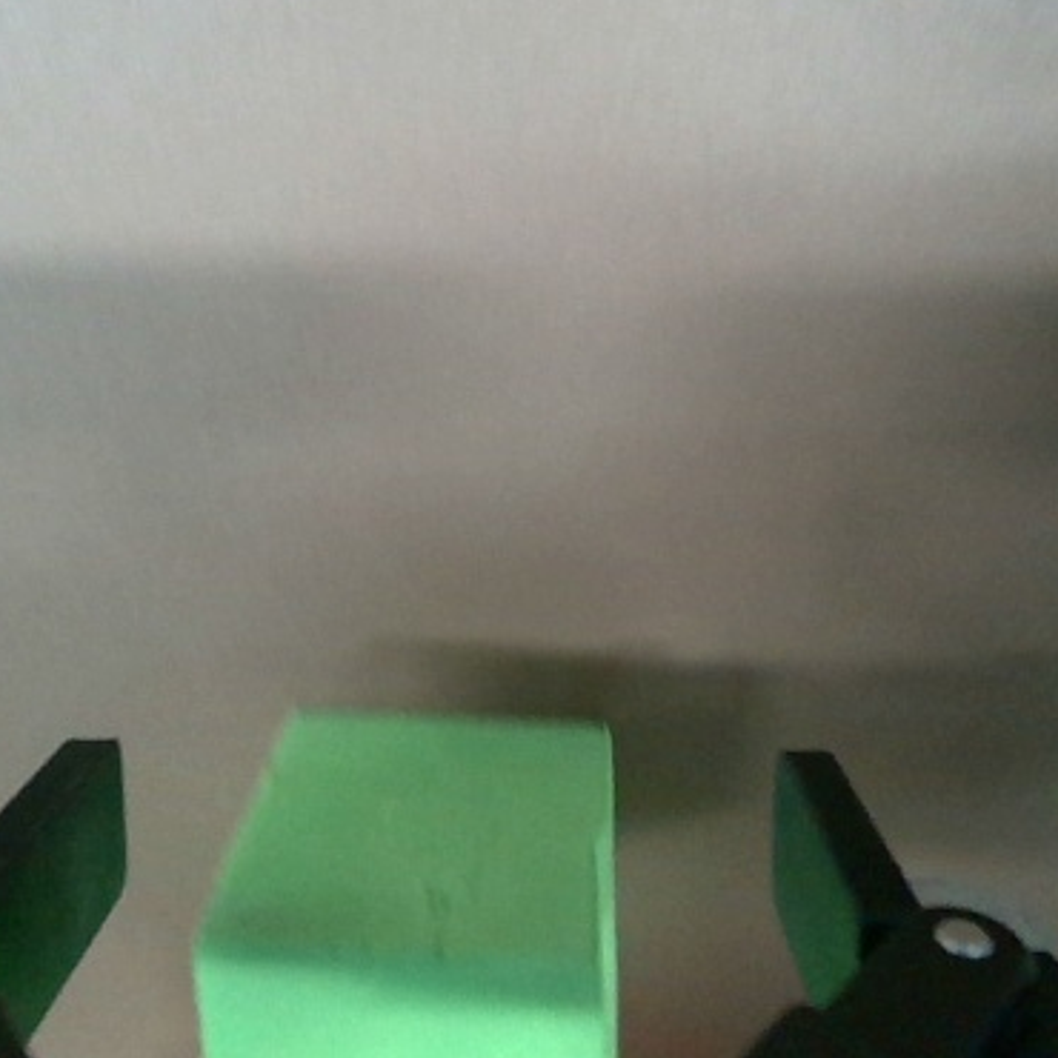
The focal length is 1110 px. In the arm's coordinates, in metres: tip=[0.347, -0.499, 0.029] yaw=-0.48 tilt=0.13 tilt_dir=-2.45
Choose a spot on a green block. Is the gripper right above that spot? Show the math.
Green block: at (413, 902)
Spot straight below the gripper: (474, 685)
Gap right in the picture ≈ -0.004 m
Gap up in the picture ≈ -0.007 m
Picture right, in the arm's axes = (cos(yaw), sin(yaw)) = (cos(-0.48), sin(-0.48)) = (0.887, -0.462)
Picture up, in the arm's axes = (-sin(yaw), cos(yaw)) = (0.462, 0.887)
Move = gap right * picture right + gap up * picture up = -0.004 * (0.887, -0.462) + (-0.007) * (0.462, 0.887) = (-0.007, -0.004) m
Goal = tip + move = (0.347, -0.499) + (-0.007, -0.004) = (0.340, -0.503) m
Length of the move = sqrt((-0.007)^2 + (-0.004)^2) = 0.008 m
Lined up (within 0.02 m)? 0.008 < 0.02, so yes
